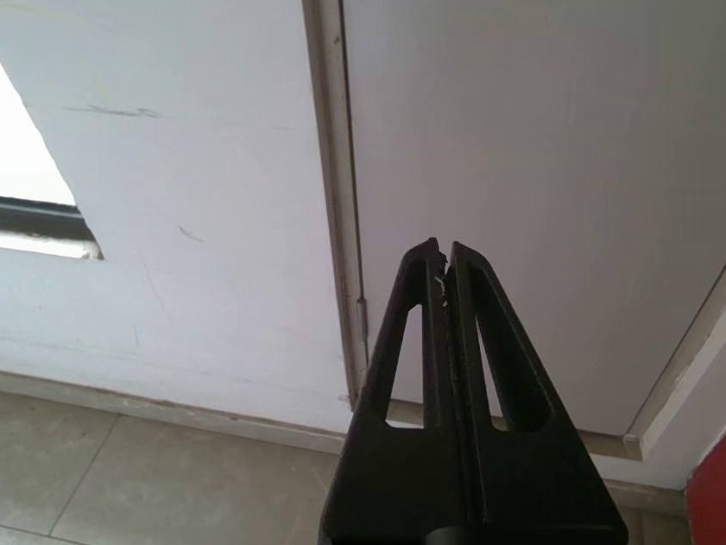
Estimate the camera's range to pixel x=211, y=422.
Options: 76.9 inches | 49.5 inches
49.5 inches
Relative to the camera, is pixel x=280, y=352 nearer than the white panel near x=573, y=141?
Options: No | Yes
No
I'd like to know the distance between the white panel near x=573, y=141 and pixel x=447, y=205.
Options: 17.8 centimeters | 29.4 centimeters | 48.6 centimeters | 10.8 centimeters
17.8 centimeters
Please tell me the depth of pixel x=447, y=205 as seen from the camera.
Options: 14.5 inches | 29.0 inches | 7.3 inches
29.0 inches
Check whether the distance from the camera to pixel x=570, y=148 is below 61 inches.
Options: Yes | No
Yes
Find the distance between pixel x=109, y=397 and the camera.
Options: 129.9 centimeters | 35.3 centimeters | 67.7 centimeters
129.9 centimeters
